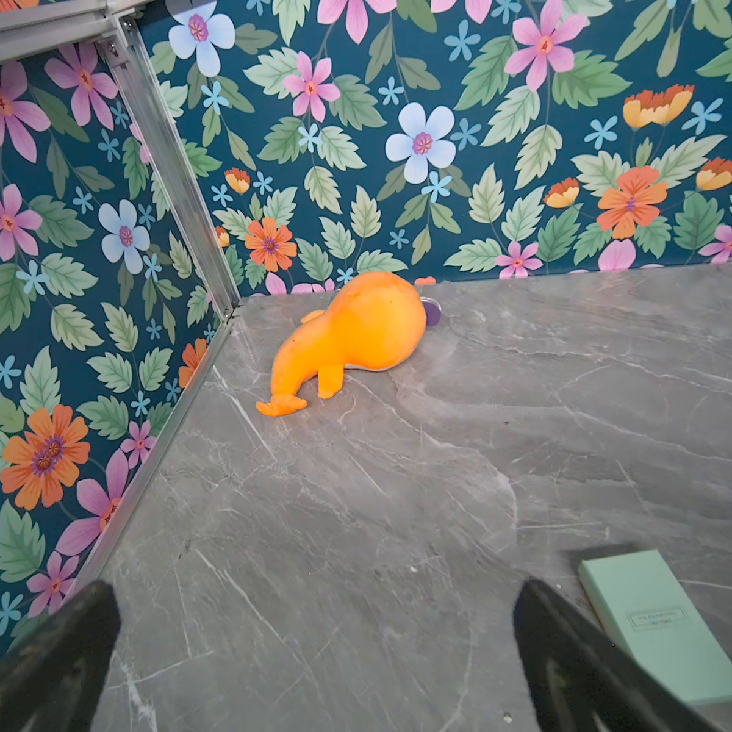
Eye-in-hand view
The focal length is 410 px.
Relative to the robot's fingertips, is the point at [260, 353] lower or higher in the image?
The point at [260, 353] is higher in the image.
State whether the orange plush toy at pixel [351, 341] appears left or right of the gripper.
Right.
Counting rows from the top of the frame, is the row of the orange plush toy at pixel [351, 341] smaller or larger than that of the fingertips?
The row number is smaller for the orange plush toy at pixel [351, 341].
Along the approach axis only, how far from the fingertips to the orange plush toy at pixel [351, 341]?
About 37 cm, forward only.
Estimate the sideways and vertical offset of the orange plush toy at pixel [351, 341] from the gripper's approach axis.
It's 3 cm to the right and 10 cm down.
